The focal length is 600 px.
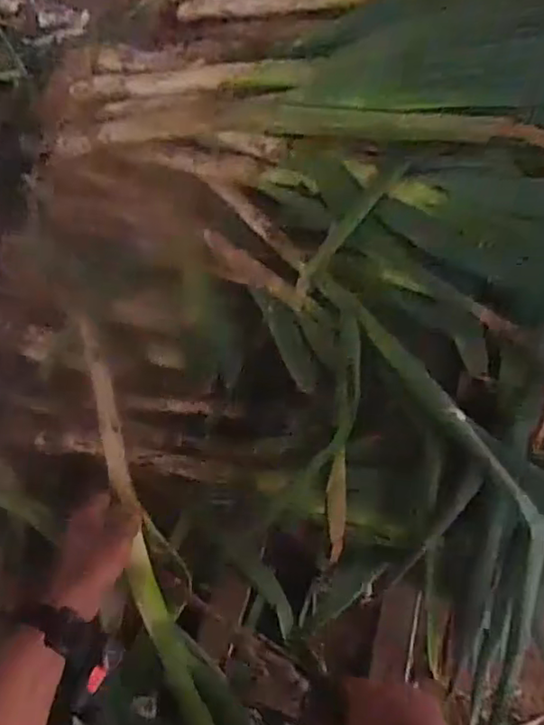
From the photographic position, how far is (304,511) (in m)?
0.662

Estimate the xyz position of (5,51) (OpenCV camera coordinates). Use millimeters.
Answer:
(-902, -1019, 2058)

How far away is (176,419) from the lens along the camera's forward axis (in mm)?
685

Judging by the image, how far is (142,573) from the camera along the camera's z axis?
0.568 meters

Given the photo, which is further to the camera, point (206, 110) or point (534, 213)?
point (206, 110)

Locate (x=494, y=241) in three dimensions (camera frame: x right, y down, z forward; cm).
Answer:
(18.8, -9.9, 58.2)

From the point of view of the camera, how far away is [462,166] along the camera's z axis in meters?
0.595

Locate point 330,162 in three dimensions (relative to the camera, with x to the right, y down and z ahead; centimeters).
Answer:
(4.9, -18.5, 62.6)

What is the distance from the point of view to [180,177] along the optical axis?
2.350 feet

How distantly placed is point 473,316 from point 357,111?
0.220 m

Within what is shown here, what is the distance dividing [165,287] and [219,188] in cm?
13.0

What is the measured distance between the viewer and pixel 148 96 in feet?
2.331

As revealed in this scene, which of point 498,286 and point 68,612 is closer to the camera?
point 68,612

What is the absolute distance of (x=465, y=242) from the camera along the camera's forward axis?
592 mm

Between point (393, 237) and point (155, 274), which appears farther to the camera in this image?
point (155, 274)

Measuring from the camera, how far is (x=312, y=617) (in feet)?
2.271

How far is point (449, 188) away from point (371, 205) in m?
0.067

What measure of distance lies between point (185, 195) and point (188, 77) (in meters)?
0.117

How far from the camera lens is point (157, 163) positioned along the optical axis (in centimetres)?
72.1

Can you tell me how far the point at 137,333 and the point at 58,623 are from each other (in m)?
0.399

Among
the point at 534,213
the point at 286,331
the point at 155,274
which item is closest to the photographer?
the point at 534,213

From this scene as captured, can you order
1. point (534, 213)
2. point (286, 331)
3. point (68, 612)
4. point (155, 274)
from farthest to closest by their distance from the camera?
1. point (155, 274)
2. point (286, 331)
3. point (534, 213)
4. point (68, 612)

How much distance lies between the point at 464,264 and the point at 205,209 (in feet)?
0.942
